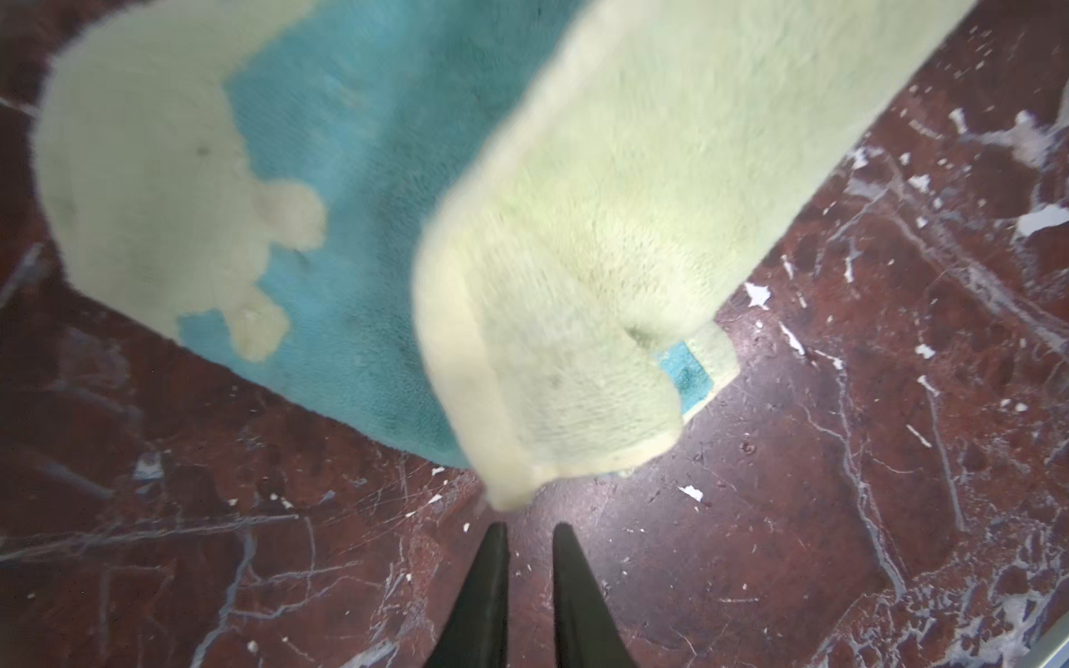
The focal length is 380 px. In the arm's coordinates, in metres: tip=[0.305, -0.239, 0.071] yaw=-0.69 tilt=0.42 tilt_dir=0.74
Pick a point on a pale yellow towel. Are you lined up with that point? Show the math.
Pale yellow towel: at (578, 260)
Where the gripper would land: (519, 456)
Gap right in the picture ≈ 0.014 m
Gap up in the picture ≈ 0.068 m
Picture right, in the arm's axes = (cos(yaw), sin(yaw)) = (cos(-0.69), sin(-0.69)) = (0.771, -0.637)
Picture up, in the arm's axes = (-sin(yaw), cos(yaw)) = (0.637, 0.771)
Move = gap right × picture right + gap up × picture up = 0.014 × (0.771, -0.637) + 0.068 × (0.637, 0.771) = (0.054, 0.044) m
Target = tip + move = (0.305, -0.239) + (0.054, 0.044) = (0.359, -0.195) m
Length of the move = √(0.054² + 0.044²) = 0.070 m
Lined up (within 0.02 m)? 0.070 ≥ 0.02, so no
